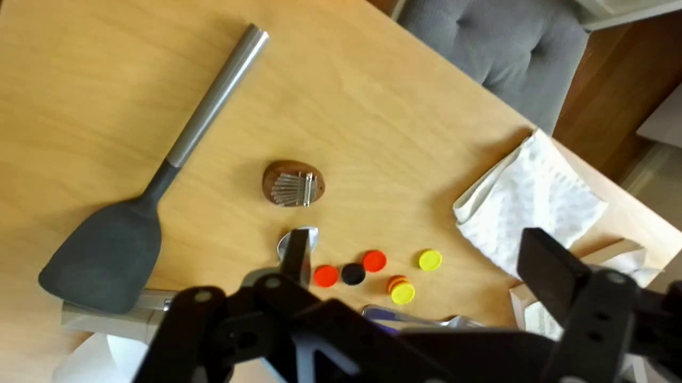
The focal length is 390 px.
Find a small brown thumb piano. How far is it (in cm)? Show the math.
Position in the image: (293, 183)
Opposite edges: (262, 183), (324, 183)
Apparent span = 324 - 262 = 62 px
Actual span: about 6.9 cm
Depth = focal length * actual span / apparent span = 390 * 6.9 / 62 = 43.4 cm
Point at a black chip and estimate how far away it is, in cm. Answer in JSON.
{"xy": [353, 274], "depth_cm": 50.8}
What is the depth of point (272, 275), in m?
0.116
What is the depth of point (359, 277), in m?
0.510
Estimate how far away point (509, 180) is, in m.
0.481
